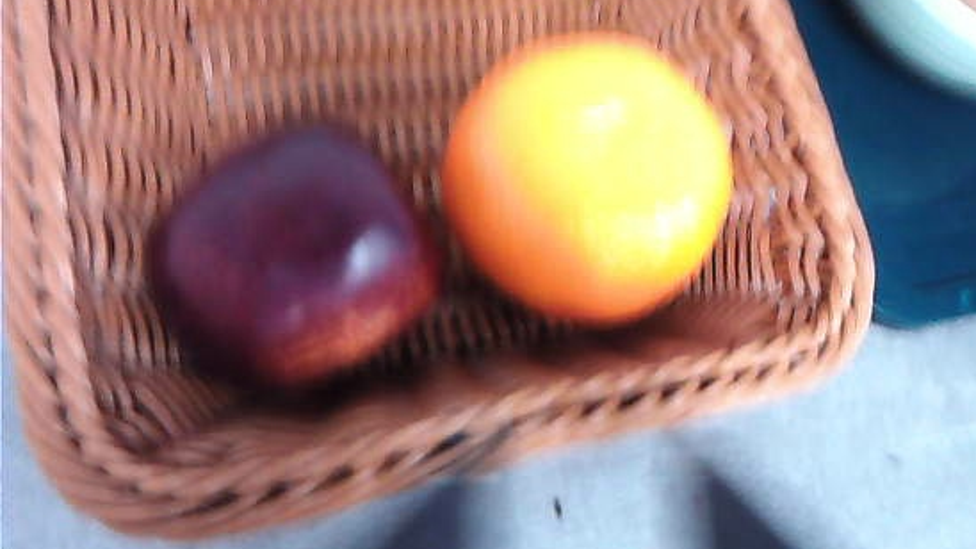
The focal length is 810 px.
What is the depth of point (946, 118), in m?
0.307
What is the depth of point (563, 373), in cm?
19.5
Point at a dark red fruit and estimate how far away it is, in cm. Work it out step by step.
Position in the image: (294, 254)
Endpoints: (187, 331), (397, 191)
Span in the image = sqrt((397 - 187)^2 + (331 - 191)^2) = 252 px
True span: about 5.4 cm
Depth = focal length * true span / span in the image = 810 * 5.4 / 252 = 17.4 cm
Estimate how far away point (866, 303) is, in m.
0.204
